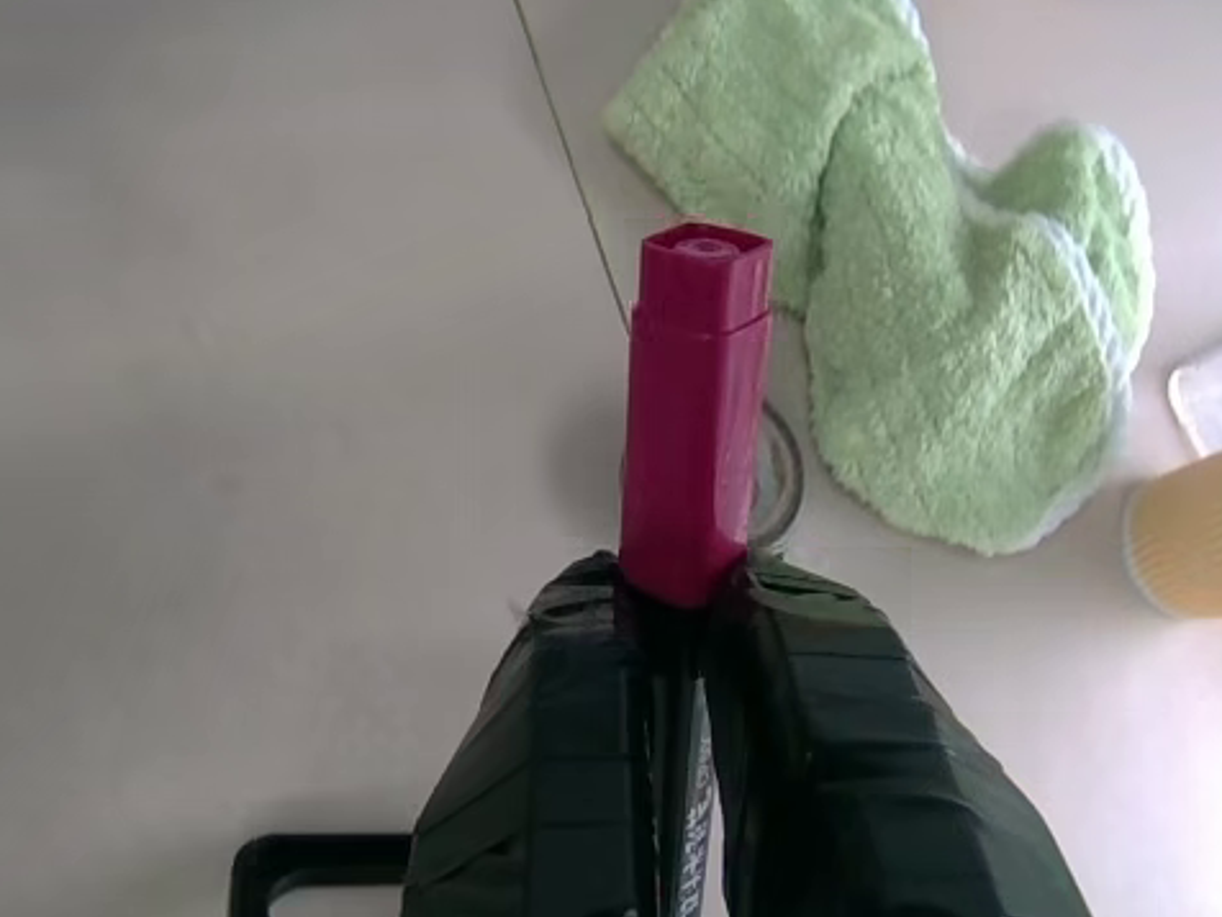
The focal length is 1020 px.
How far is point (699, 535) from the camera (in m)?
0.09
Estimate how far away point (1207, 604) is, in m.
0.35
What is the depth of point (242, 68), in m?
0.28
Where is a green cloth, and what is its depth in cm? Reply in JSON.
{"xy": [974, 301], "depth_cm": 30.0}
